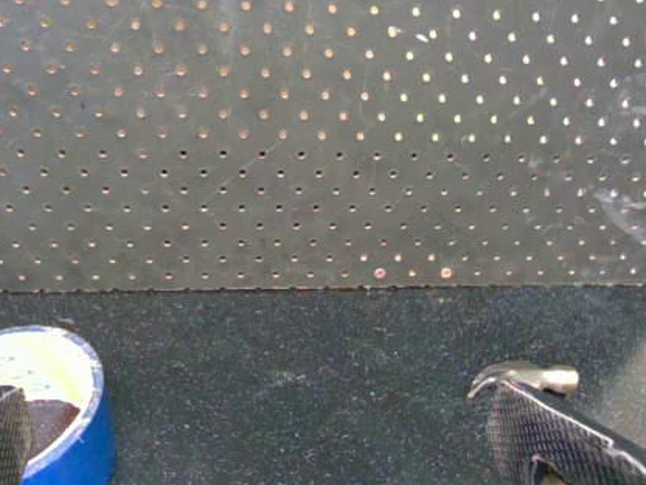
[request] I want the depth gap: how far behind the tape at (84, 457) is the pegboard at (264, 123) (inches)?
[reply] 4.4
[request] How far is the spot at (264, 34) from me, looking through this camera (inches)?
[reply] 11.6
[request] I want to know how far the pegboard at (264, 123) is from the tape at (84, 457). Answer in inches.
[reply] 8.3
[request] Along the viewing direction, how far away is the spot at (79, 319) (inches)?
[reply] 12.8
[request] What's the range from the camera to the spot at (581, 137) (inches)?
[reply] 14.2
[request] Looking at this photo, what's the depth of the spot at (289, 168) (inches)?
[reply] 13.2
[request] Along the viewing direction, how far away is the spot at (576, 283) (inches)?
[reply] 16.4
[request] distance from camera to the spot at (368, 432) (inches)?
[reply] 10.9
